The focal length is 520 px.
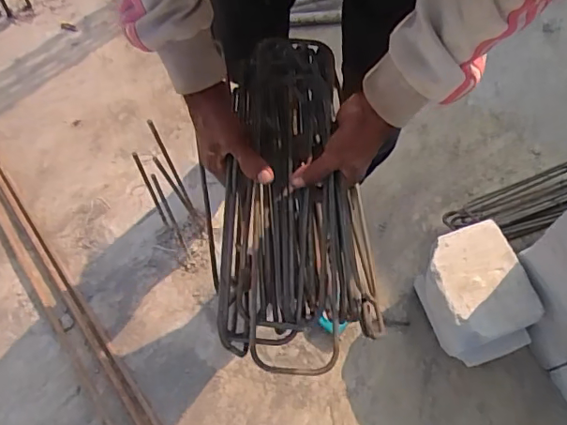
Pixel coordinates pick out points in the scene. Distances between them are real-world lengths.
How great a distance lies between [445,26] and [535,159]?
913 millimetres

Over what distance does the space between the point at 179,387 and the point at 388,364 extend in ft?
1.43

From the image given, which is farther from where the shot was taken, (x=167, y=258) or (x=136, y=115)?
(x=136, y=115)

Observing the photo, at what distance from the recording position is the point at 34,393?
1086 mm

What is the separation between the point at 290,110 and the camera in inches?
25.56

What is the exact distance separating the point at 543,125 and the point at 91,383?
4.022 feet

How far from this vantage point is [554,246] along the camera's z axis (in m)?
0.85

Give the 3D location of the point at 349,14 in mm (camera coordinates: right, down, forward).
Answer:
(96, -291, 764)

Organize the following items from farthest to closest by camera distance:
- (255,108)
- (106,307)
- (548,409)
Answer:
(106,307) → (548,409) → (255,108)

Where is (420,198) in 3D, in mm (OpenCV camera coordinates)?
(330, -34, 1254)

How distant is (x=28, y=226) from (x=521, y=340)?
1.11 m

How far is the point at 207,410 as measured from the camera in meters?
1.06

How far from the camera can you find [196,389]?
1084mm

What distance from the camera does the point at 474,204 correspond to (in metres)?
1.22

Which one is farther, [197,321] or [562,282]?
[197,321]

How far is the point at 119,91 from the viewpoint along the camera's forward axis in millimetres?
1478

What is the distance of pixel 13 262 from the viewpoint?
1.22m

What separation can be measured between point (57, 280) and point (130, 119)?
0.48m

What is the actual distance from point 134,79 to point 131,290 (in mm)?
657

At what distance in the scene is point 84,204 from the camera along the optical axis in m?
1.29

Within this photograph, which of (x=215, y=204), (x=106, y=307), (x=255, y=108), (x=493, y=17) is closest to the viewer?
(x=493, y=17)

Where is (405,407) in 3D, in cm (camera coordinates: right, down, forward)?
(24.5, 39.1, 104.6)

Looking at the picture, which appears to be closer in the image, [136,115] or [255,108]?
[255,108]
